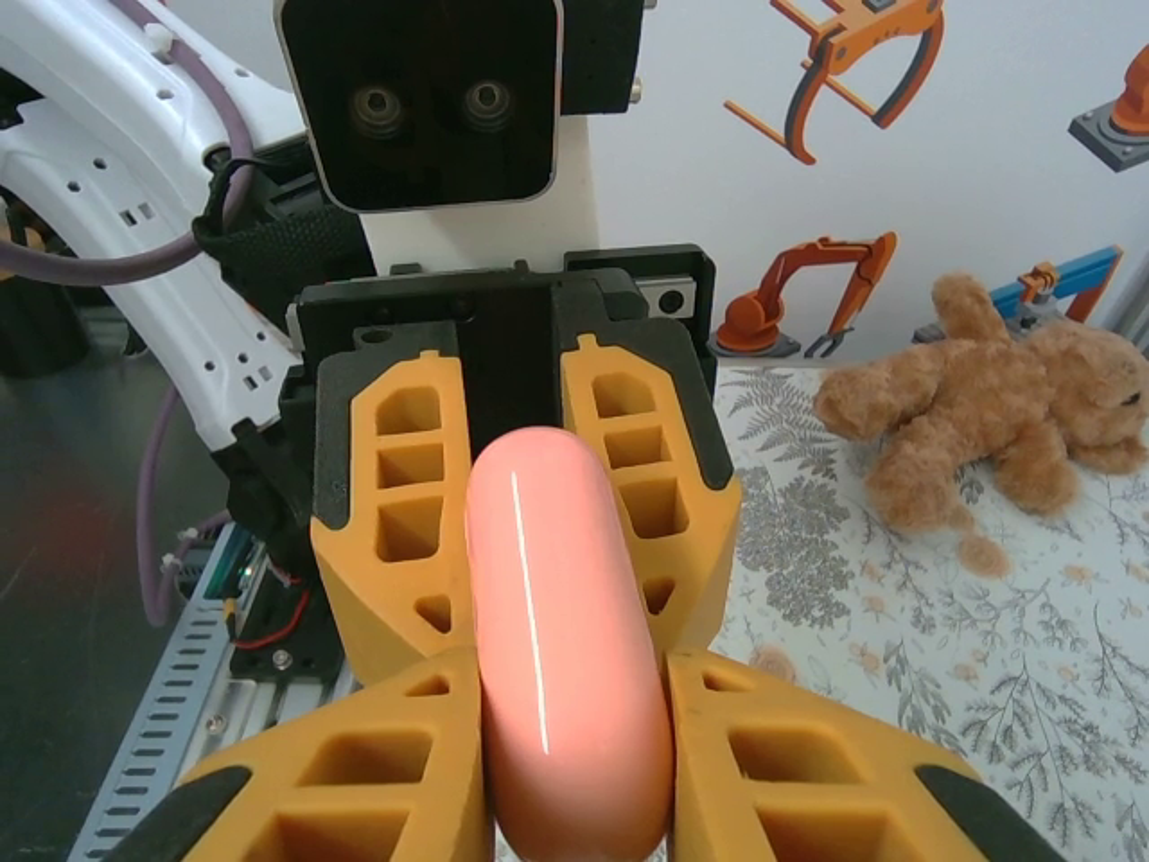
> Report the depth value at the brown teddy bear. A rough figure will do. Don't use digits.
Five hundred seventy-seven millimetres.
